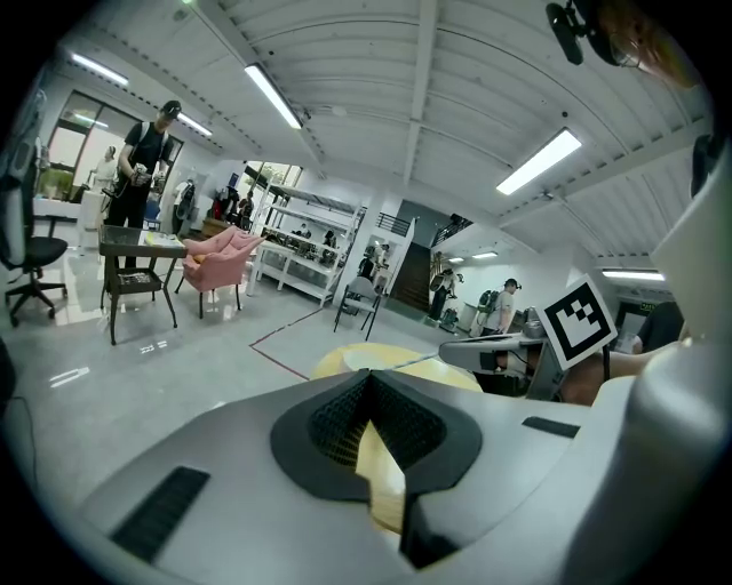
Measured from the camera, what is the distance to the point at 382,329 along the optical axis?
3.139 m

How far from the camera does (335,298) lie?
345.5cm

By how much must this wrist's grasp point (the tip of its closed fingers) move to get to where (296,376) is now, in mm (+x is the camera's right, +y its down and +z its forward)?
(-592, 658, 1141)

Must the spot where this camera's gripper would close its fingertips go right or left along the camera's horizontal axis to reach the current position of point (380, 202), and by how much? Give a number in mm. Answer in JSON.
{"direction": "right", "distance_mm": 218}

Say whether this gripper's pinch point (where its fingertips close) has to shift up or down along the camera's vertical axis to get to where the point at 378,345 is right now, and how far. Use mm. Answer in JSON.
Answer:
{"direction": "down", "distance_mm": 163}

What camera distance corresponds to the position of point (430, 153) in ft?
7.148

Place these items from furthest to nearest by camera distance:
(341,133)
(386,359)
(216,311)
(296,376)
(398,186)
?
(398,186), (341,133), (216,311), (296,376), (386,359)

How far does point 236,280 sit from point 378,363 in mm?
1936

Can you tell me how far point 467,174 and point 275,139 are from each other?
13.189 feet

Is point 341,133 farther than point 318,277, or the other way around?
point 318,277

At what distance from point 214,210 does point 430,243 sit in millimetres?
6876

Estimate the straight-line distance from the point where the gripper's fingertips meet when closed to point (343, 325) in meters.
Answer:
2.604

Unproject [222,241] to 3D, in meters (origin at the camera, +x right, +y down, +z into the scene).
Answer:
(-1.735, -0.560, 1.649)

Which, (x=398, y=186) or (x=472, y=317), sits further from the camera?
(x=472, y=317)

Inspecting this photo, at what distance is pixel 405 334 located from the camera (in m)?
3.355

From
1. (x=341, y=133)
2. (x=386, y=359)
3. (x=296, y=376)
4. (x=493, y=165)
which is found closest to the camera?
(x=386, y=359)

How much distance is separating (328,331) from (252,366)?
1163 millimetres

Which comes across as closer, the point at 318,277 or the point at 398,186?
the point at 398,186

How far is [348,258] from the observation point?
133.56 inches

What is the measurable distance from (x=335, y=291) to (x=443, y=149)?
3082 millimetres

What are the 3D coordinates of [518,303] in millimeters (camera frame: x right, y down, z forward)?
(3410, 334, 3215)

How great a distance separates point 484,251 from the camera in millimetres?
4588

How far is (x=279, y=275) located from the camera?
3.042 m

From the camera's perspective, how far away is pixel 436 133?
5.648 feet

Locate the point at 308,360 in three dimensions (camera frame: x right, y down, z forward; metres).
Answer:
(-0.569, 0.673, 1.500)

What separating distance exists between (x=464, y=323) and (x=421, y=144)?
14.652 ft

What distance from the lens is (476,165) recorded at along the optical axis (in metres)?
1.975
